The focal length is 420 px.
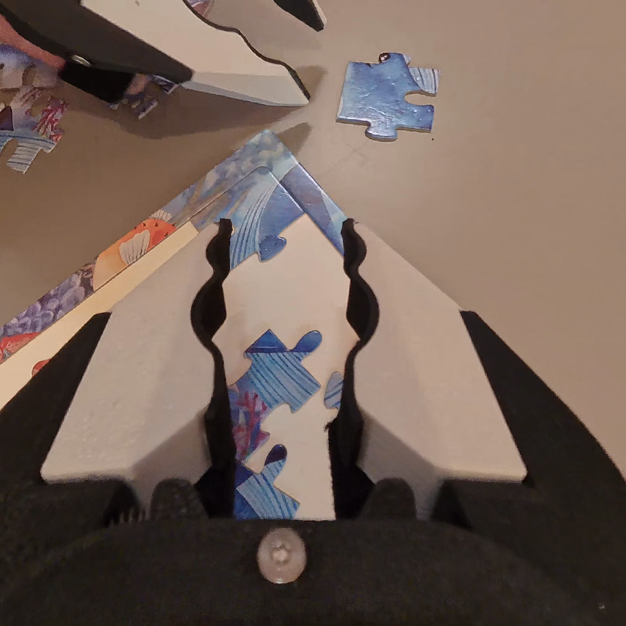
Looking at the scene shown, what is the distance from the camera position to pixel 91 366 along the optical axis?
7.8 cm

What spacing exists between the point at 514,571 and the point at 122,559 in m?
0.04

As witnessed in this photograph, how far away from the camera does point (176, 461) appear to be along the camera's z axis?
6.9 cm

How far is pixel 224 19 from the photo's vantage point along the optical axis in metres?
0.21

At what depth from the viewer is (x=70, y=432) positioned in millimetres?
67

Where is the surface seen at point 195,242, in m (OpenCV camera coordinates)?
(-0.034, -0.021, 0.113)

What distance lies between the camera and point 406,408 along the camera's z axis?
7.5cm

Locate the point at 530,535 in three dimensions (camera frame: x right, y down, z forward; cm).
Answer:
(2.8, 2.8, 6.1)

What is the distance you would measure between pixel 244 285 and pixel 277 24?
5.75 inches

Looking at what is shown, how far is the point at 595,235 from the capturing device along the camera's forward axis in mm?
189

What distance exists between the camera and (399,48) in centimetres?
20.6

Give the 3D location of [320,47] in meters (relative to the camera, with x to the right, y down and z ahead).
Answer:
(0.003, -0.143, 0.208)

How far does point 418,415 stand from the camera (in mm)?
74

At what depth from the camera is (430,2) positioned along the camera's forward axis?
208 millimetres
